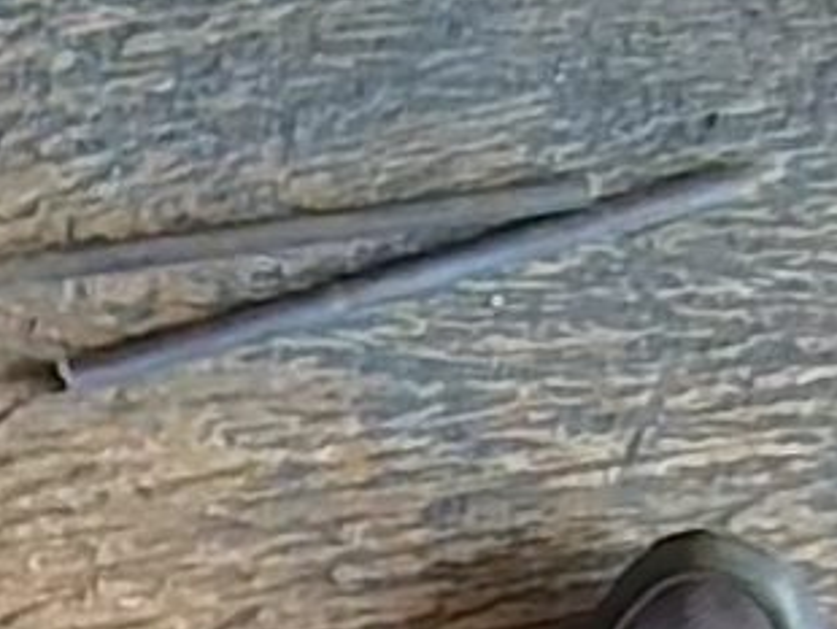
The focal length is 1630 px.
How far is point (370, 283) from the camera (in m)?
0.558
